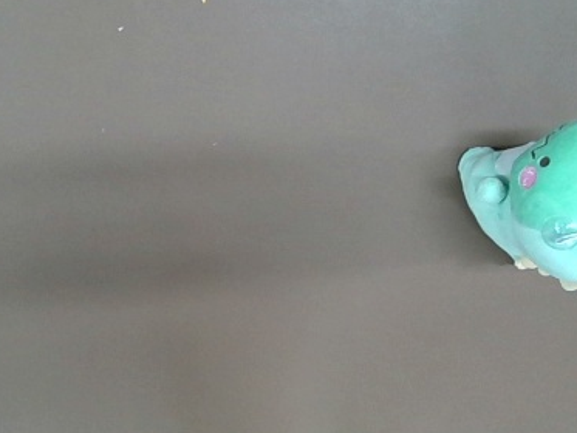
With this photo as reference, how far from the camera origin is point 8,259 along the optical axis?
62.4 cm

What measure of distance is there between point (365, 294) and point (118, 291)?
0.865 ft

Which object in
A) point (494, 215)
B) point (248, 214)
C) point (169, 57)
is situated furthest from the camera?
point (248, 214)

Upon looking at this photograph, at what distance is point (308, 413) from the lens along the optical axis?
2.210 feet

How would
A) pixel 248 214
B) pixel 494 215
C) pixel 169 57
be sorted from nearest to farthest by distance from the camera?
pixel 494 215 → pixel 169 57 → pixel 248 214

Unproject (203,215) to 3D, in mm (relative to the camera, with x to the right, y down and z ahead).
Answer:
(-87, 0, 612)

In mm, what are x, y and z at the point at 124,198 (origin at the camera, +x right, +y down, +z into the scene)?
(-167, -18, 607)

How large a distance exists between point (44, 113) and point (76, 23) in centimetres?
9.2

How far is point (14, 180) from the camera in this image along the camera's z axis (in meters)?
0.60

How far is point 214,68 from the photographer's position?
57.4 cm

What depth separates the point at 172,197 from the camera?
0.61 m

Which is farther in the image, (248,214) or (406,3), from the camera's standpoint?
(248,214)

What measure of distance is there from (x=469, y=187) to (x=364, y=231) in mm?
115

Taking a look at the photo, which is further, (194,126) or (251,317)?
(251,317)

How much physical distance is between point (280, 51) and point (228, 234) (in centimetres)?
18.8

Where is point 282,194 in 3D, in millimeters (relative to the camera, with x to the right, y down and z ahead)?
(-6, -22, 606)

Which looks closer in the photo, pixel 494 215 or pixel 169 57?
pixel 494 215

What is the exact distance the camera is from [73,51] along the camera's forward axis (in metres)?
0.57

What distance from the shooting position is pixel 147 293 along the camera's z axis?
24.98 inches

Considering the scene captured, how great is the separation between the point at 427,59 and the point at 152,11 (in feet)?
0.86

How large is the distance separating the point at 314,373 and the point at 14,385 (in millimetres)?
340

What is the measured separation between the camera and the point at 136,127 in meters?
0.59

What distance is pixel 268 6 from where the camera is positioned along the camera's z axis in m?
0.56
